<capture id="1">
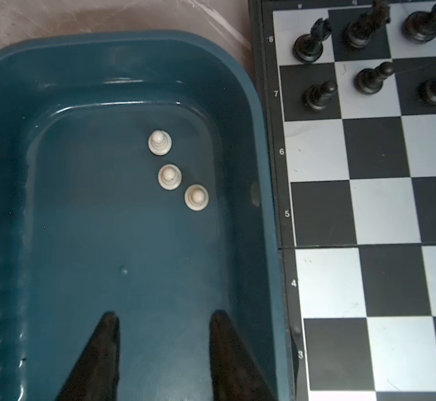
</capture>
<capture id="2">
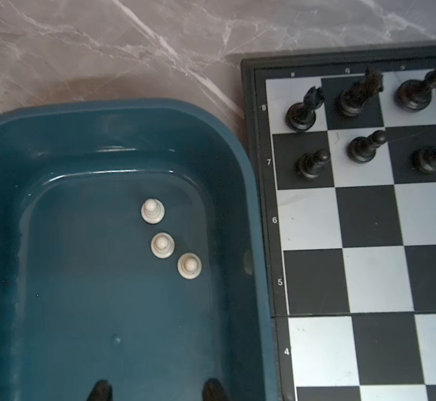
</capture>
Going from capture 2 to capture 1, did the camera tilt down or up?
down
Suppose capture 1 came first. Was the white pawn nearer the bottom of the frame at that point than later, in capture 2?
no
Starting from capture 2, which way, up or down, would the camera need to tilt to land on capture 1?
down
